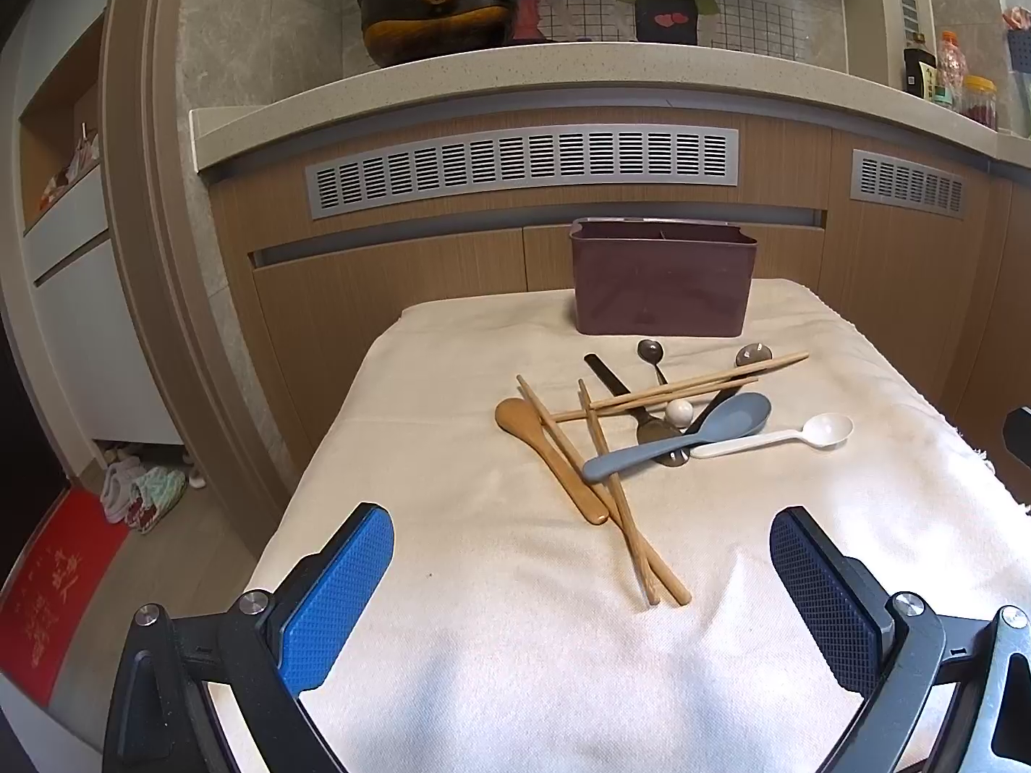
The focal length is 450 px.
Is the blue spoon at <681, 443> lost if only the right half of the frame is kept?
no

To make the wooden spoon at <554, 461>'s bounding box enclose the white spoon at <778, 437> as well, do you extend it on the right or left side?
right

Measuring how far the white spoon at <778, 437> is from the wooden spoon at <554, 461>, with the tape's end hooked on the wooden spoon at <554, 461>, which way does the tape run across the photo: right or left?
right

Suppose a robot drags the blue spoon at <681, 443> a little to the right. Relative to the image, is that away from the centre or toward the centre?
away from the centre

